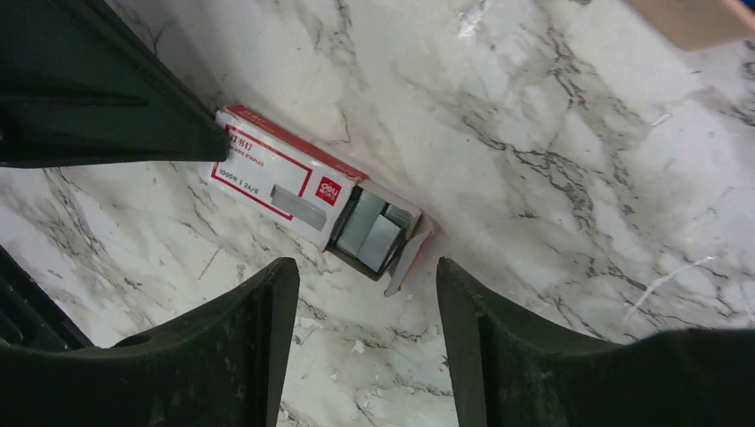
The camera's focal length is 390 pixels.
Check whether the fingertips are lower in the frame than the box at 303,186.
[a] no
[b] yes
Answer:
[b] yes
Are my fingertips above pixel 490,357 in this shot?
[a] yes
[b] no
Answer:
[a] yes
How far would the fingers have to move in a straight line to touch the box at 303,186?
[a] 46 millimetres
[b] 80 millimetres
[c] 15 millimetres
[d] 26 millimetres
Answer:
[a] 46 millimetres
